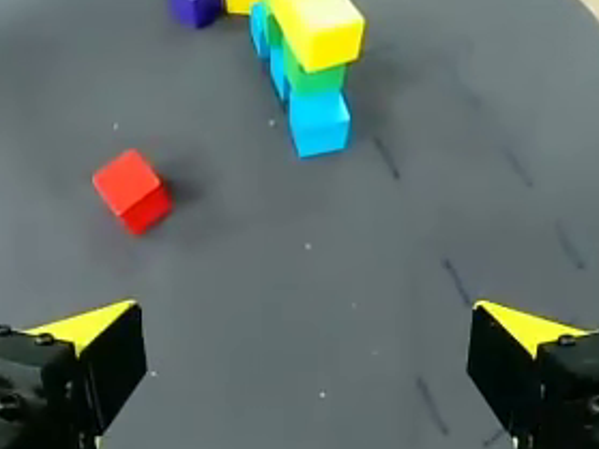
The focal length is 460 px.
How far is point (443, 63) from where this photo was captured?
31.3 cm

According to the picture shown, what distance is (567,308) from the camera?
240 millimetres

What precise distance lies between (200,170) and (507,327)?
0.708 ft

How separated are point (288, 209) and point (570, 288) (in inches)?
7.12

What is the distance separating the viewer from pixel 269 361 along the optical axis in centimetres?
22.8

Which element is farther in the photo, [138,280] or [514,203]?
[514,203]

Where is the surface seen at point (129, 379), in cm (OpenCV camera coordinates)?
(-4.3, 4.0, 10.5)

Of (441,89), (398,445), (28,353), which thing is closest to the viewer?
(28,353)

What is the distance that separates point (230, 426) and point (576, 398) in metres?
0.184

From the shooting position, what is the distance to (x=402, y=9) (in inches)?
13.25

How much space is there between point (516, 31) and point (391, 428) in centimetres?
32.6

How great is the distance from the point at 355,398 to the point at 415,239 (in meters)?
0.097

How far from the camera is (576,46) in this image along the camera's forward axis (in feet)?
1.087

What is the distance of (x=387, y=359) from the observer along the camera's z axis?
23.0cm

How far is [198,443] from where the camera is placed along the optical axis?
209 millimetres

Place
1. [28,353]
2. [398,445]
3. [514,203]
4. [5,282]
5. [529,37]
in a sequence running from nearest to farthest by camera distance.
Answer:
1. [28,353]
2. [398,445]
3. [5,282]
4. [514,203]
5. [529,37]

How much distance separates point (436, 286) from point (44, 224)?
0.777ft

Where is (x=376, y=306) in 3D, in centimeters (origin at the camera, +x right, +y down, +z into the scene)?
(4.1, 4.5, 24.1)

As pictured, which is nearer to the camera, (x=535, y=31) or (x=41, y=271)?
(x=41, y=271)

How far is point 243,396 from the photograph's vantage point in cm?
22.0

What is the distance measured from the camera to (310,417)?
0.217 meters

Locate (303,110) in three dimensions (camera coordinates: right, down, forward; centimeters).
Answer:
(0.2, -6.5, 25.3)
